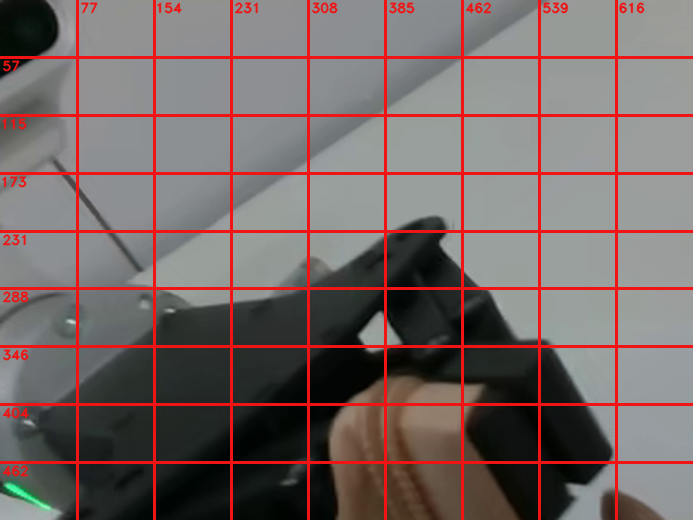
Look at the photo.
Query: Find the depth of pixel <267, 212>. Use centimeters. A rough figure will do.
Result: 75
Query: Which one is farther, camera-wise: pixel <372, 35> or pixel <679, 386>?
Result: pixel <372, 35>
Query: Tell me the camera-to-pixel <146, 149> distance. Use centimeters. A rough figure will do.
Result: 77
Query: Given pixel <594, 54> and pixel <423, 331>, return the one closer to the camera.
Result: pixel <423, 331>
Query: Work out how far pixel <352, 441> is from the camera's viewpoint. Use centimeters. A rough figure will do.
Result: 15
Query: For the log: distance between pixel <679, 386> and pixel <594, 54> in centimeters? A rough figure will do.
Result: 28
